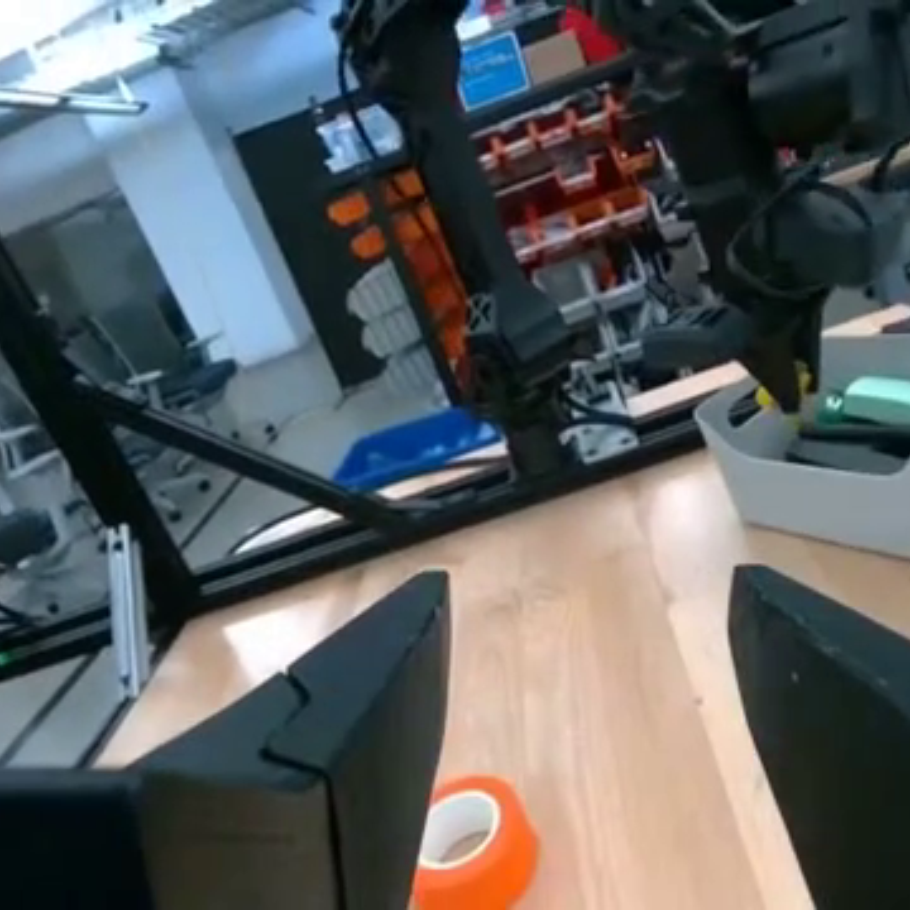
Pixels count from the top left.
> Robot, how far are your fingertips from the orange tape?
roughly 294 mm
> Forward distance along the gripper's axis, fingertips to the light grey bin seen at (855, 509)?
roughly 324 mm
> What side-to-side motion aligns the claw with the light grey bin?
right: 186 mm
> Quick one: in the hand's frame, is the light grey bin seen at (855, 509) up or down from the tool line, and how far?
down: 133 mm
